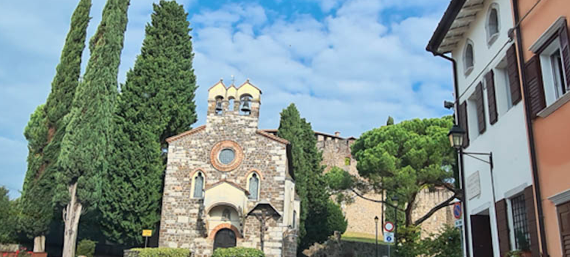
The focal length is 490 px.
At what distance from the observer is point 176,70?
31055mm

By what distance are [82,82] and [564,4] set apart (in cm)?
2285

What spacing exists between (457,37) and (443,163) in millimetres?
17371

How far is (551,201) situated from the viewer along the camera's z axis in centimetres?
856

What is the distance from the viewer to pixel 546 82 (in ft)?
29.3

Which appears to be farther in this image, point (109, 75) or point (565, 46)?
point (109, 75)

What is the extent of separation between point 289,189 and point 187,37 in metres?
12.2

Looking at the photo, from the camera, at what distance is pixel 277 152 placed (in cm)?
2893

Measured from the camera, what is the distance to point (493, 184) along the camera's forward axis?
11060 mm

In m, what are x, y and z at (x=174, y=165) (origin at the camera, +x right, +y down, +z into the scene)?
(-6.58, 2.19, 28.97)

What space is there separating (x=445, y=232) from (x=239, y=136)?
1476 centimetres

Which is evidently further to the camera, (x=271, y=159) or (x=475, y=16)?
(x=271, y=159)

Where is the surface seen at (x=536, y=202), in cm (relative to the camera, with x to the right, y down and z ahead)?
(435, 129, 889)

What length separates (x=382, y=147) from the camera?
31.3m

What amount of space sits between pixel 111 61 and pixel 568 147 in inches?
903

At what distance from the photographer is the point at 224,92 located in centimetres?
3031

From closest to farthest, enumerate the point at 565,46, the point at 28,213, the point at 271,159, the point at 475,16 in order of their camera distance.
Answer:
1. the point at 565,46
2. the point at 475,16
3. the point at 28,213
4. the point at 271,159

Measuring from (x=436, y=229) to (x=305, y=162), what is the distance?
2876 cm

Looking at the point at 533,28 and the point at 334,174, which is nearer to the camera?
the point at 533,28

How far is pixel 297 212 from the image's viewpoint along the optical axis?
34565 millimetres

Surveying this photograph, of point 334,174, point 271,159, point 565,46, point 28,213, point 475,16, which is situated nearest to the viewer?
point 565,46

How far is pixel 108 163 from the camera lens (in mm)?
27007

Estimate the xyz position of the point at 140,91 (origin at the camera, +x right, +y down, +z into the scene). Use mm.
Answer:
(-8839, -2291, 29654)
